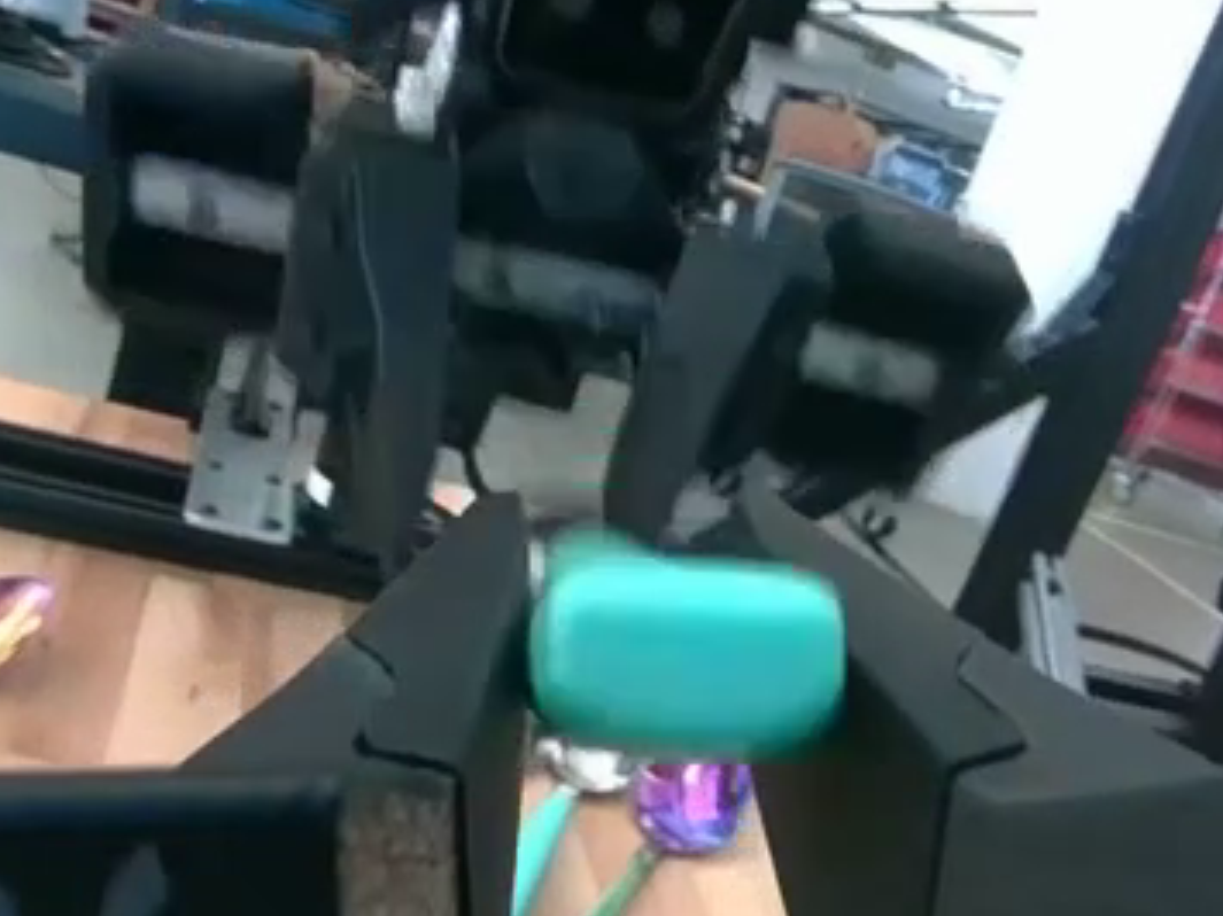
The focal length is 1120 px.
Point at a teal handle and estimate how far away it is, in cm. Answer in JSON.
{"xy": [687, 656], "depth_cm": 7.4}
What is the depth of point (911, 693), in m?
0.067
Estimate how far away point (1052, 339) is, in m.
0.585
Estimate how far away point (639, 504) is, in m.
0.175
